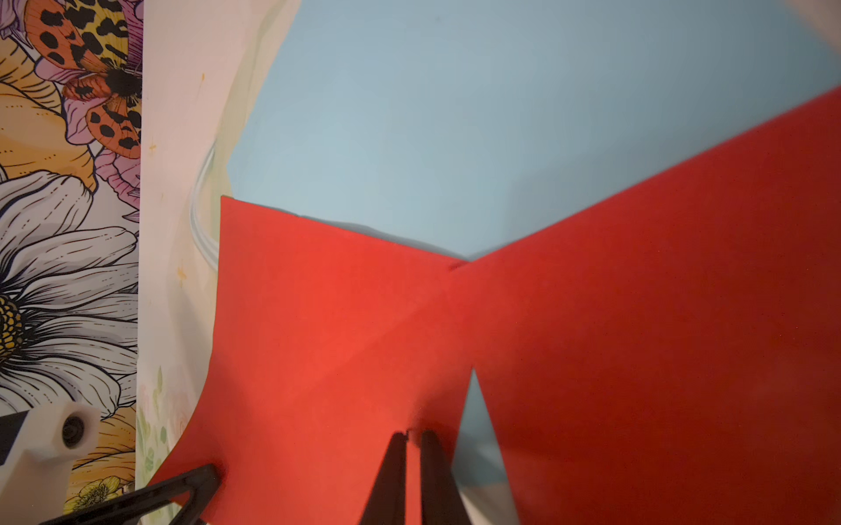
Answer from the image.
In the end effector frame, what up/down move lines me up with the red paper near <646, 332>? Up: 4.9 cm
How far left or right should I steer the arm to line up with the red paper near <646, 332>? Right: 5.0 cm
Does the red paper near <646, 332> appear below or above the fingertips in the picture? Above
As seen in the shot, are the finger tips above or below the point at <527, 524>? Above
